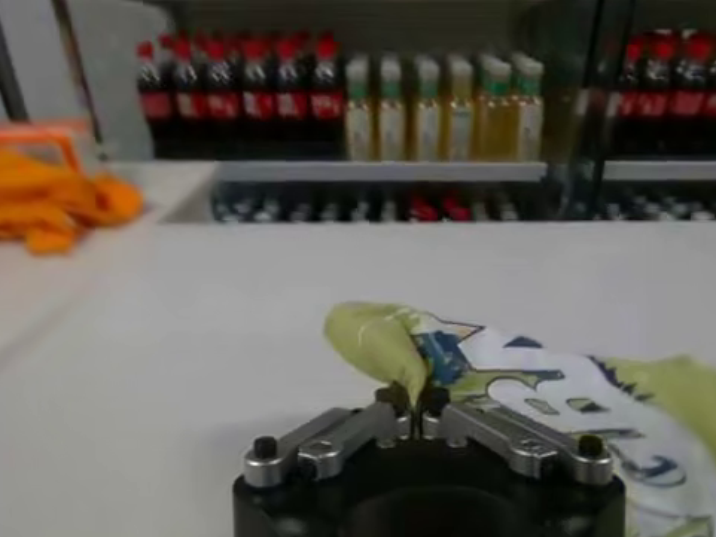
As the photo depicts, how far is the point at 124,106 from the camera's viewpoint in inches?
43.34

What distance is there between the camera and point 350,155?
3.482ft

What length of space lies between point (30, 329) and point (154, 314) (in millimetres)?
95

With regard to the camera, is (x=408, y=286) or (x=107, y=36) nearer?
(x=408, y=286)

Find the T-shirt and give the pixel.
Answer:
(560,396)

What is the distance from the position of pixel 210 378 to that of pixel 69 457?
0.093 metres

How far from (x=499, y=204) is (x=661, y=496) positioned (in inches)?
42.14

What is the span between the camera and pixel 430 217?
3.644 ft

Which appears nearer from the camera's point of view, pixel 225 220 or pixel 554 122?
pixel 554 122

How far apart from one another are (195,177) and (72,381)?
482 mm

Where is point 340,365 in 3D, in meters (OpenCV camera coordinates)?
(-0.012, 0.070, 0.357)

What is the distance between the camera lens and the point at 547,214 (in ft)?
3.483

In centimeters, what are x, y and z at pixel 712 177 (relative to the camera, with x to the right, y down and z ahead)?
(76.9, -19.7, 102.1)

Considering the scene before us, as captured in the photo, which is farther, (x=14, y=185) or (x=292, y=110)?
(x=292, y=110)

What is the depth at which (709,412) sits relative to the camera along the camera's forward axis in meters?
0.288

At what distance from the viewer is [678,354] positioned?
35.4 cm

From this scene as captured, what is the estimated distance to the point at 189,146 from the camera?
106.7 cm

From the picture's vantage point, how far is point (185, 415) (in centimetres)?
31.7
